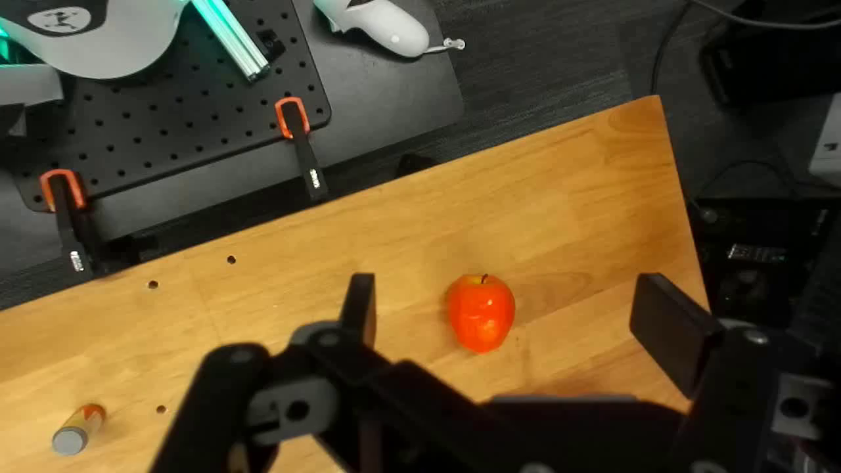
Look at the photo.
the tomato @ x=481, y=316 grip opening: 7.6 cm
